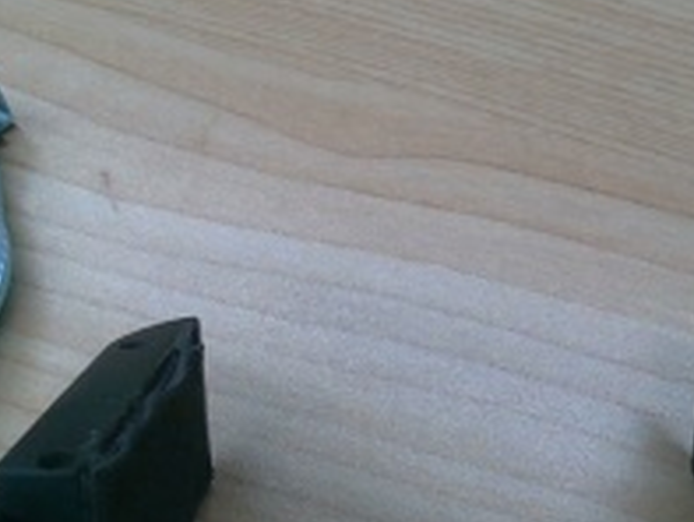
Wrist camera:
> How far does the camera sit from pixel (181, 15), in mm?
159 mm.
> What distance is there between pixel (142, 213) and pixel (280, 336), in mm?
34 mm.
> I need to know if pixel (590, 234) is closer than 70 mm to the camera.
No.
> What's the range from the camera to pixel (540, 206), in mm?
129 mm.
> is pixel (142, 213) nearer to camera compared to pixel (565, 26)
Yes.
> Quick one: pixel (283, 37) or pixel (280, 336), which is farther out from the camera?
Pixel (283, 37).
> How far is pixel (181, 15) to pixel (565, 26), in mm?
77 mm.
